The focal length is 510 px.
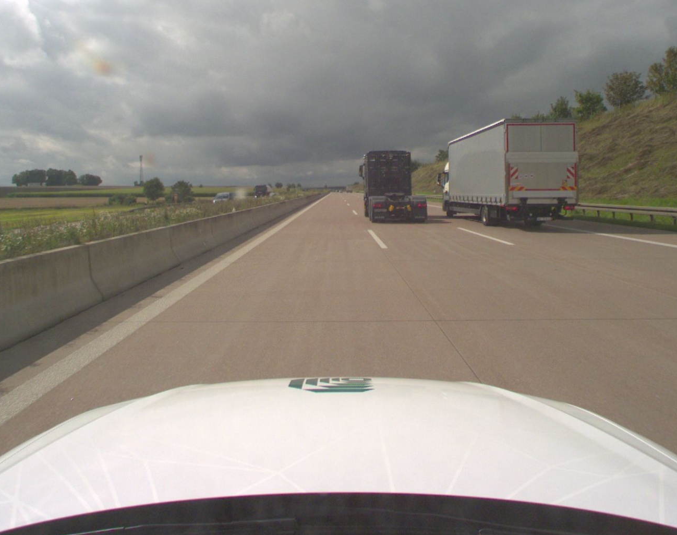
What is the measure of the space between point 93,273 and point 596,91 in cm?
6797

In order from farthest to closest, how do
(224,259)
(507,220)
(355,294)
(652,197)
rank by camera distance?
(652,197)
(507,220)
(224,259)
(355,294)

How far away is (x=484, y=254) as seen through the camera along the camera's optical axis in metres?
11.7

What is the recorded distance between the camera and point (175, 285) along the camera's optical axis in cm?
826

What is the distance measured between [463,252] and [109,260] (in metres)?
7.78

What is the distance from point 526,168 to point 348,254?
803 centimetres

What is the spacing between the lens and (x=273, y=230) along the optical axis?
1902 centimetres

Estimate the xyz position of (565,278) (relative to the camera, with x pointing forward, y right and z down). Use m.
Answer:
(8.67, 3.76, 0.14)

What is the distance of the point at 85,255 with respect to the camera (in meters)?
7.00

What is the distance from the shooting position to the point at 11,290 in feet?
17.8

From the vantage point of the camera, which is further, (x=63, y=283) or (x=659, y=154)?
(x=659, y=154)

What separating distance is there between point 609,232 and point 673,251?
5535mm

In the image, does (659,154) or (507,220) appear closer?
(507,220)

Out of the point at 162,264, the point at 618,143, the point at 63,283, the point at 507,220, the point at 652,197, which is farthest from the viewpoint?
the point at 618,143

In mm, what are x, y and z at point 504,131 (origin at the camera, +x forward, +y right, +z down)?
(17164, 5725, -4653)

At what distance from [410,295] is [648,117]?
41.7 metres

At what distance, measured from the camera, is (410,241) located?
1492 centimetres

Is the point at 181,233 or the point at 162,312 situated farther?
the point at 181,233

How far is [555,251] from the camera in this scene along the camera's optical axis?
12.2 m

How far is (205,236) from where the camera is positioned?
43.4 ft

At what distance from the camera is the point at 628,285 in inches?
313

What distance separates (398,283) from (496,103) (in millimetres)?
10631

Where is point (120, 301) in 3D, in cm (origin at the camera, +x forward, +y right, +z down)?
(705, -301, 45)
